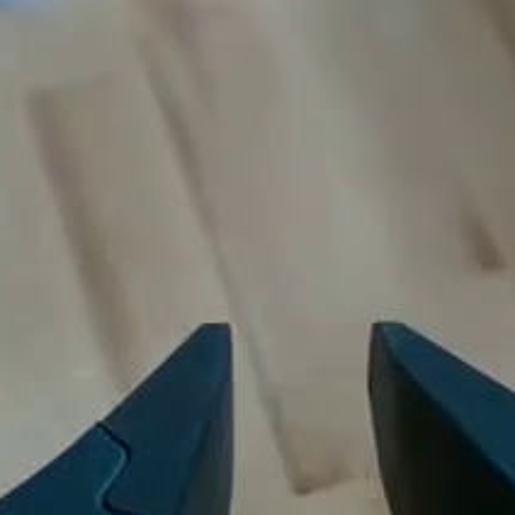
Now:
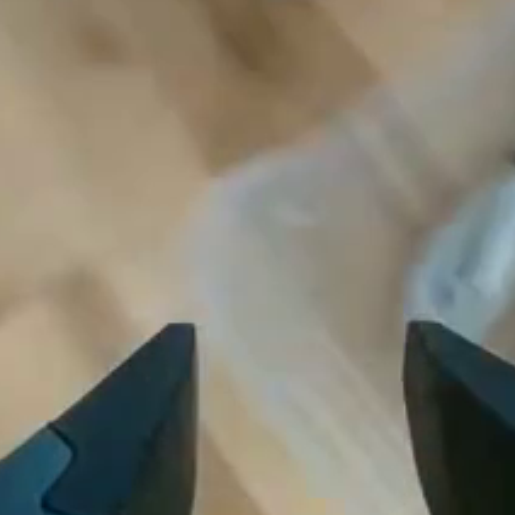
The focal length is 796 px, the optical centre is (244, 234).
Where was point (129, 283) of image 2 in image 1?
hidden
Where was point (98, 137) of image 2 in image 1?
[466, 335]
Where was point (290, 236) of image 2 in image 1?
out of view
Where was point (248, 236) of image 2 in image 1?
out of view
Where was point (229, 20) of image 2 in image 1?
out of view
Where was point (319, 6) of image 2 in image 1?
out of view
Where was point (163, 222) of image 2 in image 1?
hidden
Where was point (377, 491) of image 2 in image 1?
out of view
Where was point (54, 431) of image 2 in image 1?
on the gripper
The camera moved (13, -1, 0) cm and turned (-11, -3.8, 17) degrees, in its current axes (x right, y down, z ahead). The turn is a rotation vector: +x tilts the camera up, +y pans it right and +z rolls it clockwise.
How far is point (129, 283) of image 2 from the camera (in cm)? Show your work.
In image 1: hidden, so can't triangulate
Estimated depth ≈ 24.0 cm
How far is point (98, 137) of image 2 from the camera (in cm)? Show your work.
In image 1: (466, 335)
Lens distortion: small
With the camera's turn undone = (466, 335) rotated by (11, 3.8, -17) degrees = (522, 105)
Parallax in x = 522 - 98 = 424 px
Pixels from centre = 522 - 244 = 278 px
Depth = (focal length × move right - pixels from centre × move ahead) / parallax = (796 × 13 - 278 × 0) / 424 = (10348 - 0) / 424 = 10348 / 424 = 24.4 cm
